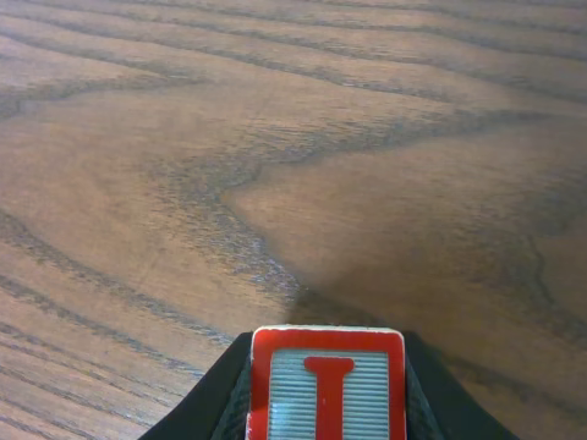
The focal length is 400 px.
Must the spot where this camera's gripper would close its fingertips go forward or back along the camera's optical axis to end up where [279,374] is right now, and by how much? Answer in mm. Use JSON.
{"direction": "back", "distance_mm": 19}

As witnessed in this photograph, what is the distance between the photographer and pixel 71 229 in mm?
138

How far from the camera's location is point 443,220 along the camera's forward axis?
0.355 feet

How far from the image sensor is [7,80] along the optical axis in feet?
0.538

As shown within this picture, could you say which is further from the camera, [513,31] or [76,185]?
[76,185]

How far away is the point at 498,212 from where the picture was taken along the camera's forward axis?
10.5cm

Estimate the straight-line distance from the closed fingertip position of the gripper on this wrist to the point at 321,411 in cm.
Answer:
2.0

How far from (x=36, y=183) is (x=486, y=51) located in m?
0.158

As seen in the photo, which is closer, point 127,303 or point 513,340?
point 513,340

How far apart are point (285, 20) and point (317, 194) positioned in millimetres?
67

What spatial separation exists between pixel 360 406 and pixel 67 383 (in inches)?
3.75

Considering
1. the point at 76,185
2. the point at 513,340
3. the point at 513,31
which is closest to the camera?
the point at 513,340

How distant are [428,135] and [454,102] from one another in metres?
0.013

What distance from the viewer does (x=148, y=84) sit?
146mm

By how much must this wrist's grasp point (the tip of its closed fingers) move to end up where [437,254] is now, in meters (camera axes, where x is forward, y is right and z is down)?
(0.012, 0.033, -0.025)

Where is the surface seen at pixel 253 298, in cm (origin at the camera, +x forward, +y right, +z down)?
(11.6, -1.1, 2.3)

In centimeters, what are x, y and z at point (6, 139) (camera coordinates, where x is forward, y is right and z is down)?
(15.5, -10.7, -3.0)

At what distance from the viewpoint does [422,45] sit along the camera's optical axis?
124 millimetres

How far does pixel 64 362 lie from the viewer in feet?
0.412

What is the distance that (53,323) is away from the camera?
130 mm

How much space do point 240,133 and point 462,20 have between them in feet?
0.264

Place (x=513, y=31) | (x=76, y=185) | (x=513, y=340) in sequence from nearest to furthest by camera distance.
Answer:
(x=513, y=340) < (x=513, y=31) < (x=76, y=185)

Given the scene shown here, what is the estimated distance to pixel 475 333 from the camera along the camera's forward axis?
0.099 metres

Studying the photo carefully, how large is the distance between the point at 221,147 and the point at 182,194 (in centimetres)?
2.0

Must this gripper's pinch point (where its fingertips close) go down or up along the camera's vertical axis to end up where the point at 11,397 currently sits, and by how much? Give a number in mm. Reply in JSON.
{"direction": "down", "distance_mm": 20}

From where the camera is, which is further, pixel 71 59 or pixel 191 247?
pixel 71 59

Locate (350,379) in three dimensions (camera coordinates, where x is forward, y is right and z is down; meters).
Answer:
(0.075, 0.011, 0.030)
